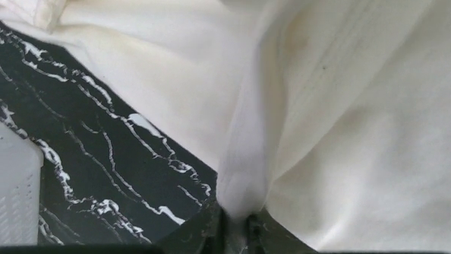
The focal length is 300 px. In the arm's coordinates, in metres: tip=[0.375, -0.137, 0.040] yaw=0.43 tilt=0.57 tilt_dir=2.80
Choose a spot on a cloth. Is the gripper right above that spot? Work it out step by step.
Cloth: at (326, 91)
Spot straight below the gripper: (259, 172)
Error right in the picture ≈ 0.032 m
Error up in the picture ≈ 0.053 m
Picture right, in the arm's axes = (cos(yaw), sin(yaw)) = (cos(0.43), sin(0.43)) = (0.909, 0.417)
Picture up, in the arm's axes = (-sin(yaw), cos(yaw)) = (-0.417, 0.909)
Move = error right · picture right + error up · picture up = 0.032 · (0.909, 0.417) + 0.053 · (-0.417, 0.909) = (0.007, 0.062) m
Goal = tip + move = (0.375, -0.137) + (0.007, 0.062) = (0.382, -0.075) m
Distance to move = √(0.007² + 0.062²) = 0.062 m
Lined up (within 0.02 m)? 0.062 ≥ 0.02, so no
